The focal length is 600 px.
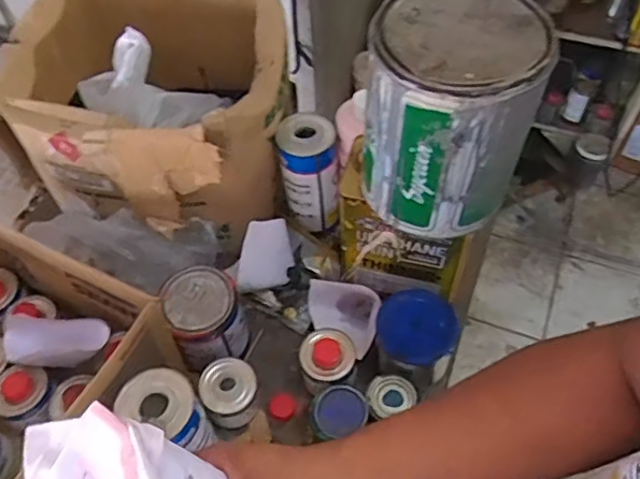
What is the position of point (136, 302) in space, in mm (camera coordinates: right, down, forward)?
(-219, 75, 706)

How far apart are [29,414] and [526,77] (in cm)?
68.2

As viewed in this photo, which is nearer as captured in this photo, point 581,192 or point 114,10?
point 114,10

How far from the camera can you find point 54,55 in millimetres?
876

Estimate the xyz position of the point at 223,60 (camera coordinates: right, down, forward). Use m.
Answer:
(-0.175, -0.322, 1.074)

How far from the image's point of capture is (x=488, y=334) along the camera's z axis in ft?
5.293

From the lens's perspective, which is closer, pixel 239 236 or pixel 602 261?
pixel 239 236

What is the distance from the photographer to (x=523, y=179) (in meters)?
1.935

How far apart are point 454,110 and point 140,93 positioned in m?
0.476

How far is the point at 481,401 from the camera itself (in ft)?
1.397

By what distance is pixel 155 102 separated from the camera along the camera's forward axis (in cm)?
84.7

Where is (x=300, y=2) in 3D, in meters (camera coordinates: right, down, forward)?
(-0.044, -0.531, 1.338)

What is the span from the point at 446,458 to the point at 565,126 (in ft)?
5.737

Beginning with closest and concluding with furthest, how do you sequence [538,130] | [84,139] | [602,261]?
[84,139], [602,261], [538,130]

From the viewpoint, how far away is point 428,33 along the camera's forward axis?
54.9 cm

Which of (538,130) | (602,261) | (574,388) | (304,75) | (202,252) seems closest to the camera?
(574,388)

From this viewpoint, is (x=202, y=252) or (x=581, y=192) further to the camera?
(x=581, y=192)

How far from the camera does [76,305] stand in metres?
0.824

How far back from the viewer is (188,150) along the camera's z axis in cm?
72.3

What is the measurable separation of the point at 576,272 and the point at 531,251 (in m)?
0.133

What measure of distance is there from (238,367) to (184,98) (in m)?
0.419

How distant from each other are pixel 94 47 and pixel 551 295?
1.352 meters

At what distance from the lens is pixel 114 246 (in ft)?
2.782
